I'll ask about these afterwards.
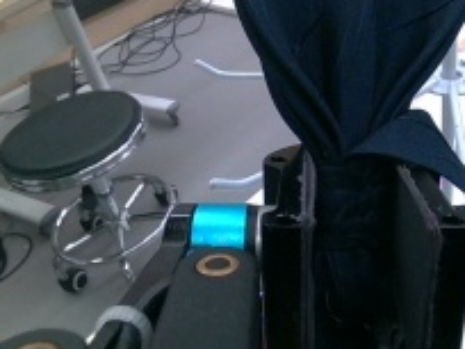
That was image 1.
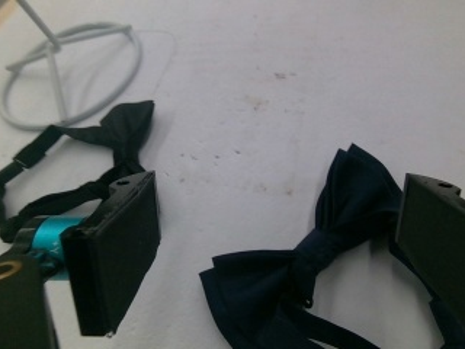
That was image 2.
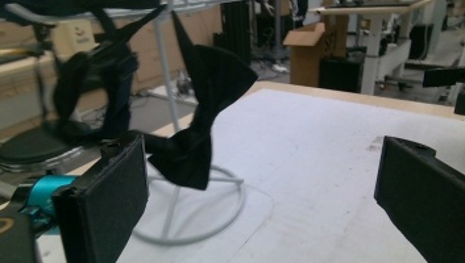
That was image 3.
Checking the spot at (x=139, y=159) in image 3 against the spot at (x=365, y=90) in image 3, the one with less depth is the spot at (x=139, y=159) in image 3.
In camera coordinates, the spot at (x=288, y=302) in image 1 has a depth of 8.0 centimetres.
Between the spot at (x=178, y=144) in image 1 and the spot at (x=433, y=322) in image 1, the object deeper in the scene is the spot at (x=178, y=144) in image 1.
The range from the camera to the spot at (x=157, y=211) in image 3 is 31.4 centimetres.
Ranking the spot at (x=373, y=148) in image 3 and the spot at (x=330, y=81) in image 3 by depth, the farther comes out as the spot at (x=330, y=81) in image 3.
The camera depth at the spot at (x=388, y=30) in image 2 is 23.9 centimetres.
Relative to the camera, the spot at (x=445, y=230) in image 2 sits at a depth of 7.8 centimetres.
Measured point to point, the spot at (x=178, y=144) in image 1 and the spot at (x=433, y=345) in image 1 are 168.1 centimetres apart.
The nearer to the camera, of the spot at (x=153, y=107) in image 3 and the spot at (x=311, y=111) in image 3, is the spot at (x=311, y=111) in image 3.
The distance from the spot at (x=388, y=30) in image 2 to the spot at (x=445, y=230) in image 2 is 21.6 centimetres.
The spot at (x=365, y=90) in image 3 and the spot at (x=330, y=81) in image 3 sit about 27.0 centimetres from each other.
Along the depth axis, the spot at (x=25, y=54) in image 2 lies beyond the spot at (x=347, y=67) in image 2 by 10.1 centimetres.
